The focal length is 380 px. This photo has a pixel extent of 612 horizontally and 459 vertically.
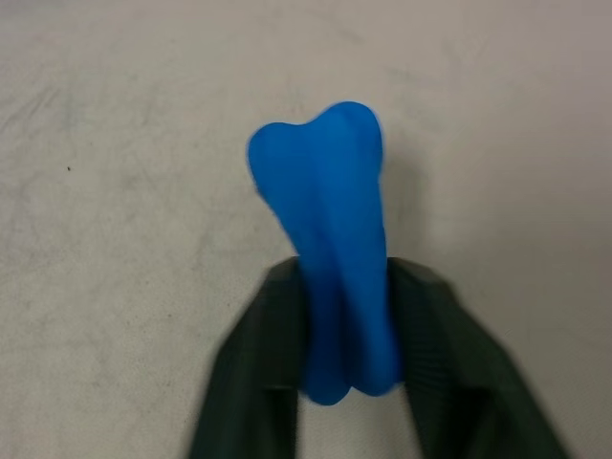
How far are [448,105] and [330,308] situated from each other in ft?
0.354

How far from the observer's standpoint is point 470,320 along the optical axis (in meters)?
0.069

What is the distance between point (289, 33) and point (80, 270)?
0.127 m

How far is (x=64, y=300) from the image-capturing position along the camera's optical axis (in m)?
0.126

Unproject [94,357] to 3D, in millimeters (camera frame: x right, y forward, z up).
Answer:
(-67, 121, -41)

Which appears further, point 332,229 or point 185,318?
point 185,318

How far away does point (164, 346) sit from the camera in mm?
123

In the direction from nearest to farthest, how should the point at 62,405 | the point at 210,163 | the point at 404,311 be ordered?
the point at 404,311, the point at 62,405, the point at 210,163

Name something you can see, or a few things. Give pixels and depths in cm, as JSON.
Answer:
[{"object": "blue eraser", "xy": [330, 239], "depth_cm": 8.7}]

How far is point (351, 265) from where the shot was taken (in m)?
0.085

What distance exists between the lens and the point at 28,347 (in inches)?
4.78

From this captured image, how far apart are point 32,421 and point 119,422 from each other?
0.026m

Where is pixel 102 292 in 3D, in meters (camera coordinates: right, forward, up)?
(-0.067, 0.127, -0.021)

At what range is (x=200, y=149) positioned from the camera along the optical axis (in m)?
0.146

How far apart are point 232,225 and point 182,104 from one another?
56 mm

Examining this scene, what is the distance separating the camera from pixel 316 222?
0.291ft

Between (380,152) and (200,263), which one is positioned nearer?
(380,152)

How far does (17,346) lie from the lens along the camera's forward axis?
12.1cm
